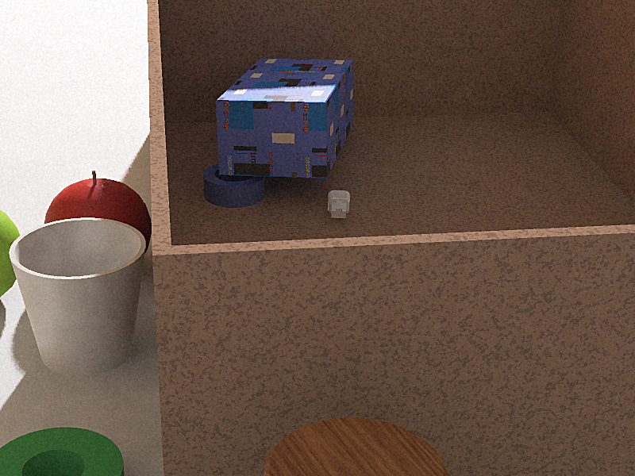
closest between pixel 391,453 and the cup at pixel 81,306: pixel 391,453
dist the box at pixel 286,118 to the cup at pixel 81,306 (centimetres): 28.3
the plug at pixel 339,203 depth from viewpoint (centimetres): 88.3
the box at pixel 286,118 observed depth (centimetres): 87.6
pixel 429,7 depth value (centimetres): 105.2
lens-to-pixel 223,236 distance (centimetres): 85.6
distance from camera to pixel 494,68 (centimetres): 108.9
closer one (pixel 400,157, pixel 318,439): pixel 318,439
